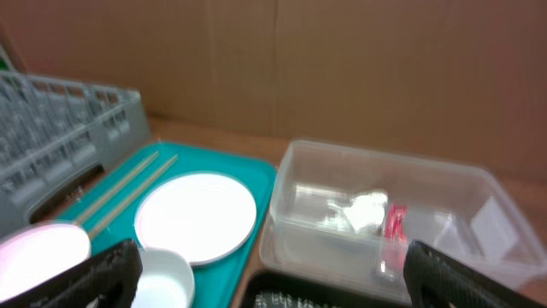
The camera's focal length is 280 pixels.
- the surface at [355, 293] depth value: 324mm
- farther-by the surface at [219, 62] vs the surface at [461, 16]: 159mm
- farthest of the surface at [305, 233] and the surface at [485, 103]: The surface at [485, 103]
